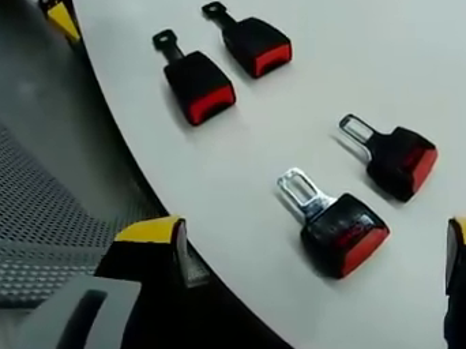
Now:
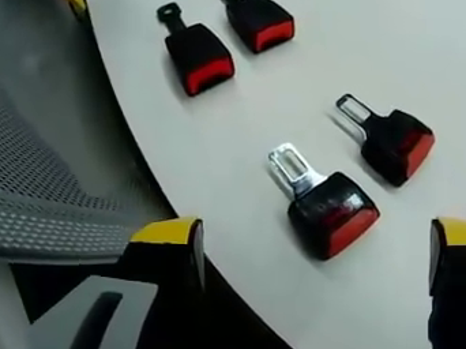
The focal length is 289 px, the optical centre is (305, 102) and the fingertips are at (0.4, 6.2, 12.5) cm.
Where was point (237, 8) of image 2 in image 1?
[234, 33]
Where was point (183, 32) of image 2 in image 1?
[181, 60]
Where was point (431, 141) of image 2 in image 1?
[434, 155]
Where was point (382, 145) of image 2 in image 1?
[387, 163]
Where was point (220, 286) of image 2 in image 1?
[230, 302]
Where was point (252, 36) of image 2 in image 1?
[251, 61]
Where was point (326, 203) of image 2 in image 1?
[336, 224]
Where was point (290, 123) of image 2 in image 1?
[295, 146]
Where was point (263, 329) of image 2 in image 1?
[273, 338]
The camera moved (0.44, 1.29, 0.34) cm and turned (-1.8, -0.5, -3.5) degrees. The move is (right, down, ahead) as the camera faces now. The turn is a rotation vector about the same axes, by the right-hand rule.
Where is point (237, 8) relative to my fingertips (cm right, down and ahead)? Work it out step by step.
Same point in image 1: (234, 33)
Lens distortion: too large to triangulate
Estimated depth: about 30.8 cm
Right of the camera: about -7.6 cm
Down from the camera: about -10.6 cm
From the fingertips = (right, down, depth) - fingertips = (-7.6, -10.6, 30.8) - (0.4, 6.2, 12.5) = (-8.0, -16.8, 18.3) cm
Between the fingers? no
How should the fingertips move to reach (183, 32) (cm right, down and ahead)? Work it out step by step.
Same point in image 1: (181, 60)
Lens distortion: too large to triangulate
Estimated depth: about 27.2 cm
Right of the camera: about -12.5 cm
Down from the camera: about -7.2 cm
From the fingertips = (right, down, depth) - fingertips = (-12.5, -7.2, 27.2) - (0.4, 6.2, 12.5) = (-12.9, -13.4, 14.7) cm
Between the fingers? no
